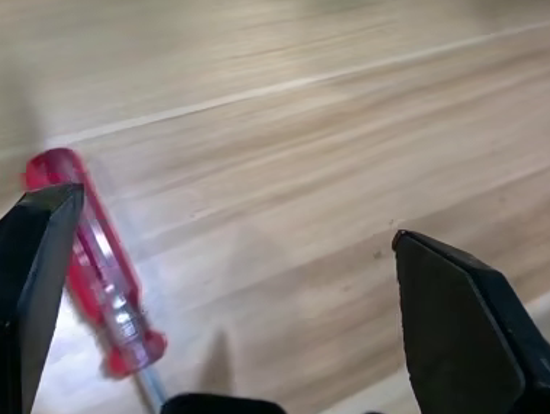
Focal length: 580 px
The point at (x=318, y=132) — depth?
[A] 112.9 cm
[B] 54.2 cm
[C] 12.5 cm
[D] 26.0 cm
D
Need to know the nearer one: the point at (x=478, y=317) or the point at (x=170, y=220).
[A] the point at (x=478, y=317)
[B] the point at (x=170, y=220)
A
Tell me the distance from the viewpoint to the point at (x=277, y=138).
[A] 25.2 cm
[B] 42.5 cm
A
The point at (x=478, y=317) from the point at (x=170, y=220), distance?
[A] 28.2 cm
[B] 54.5 cm
[C] 14.5 cm
C
Could you figure out which of the point at (x=31, y=294) and the point at (x=386, y=292) is farther away?
[A] the point at (x=31, y=294)
[B] the point at (x=386, y=292)
B
I'd like the distance from the camera to the point at (x=10, y=388).
[A] 4.8 cm
[B] 7.9 cm
B
If I drew a straight line from the point at (x=10, y=388) to the point at (x=386, y=292), how long would it be?
[A] 35.9 cm
[B] 18.7 cm
[C] 69.2 cm
B
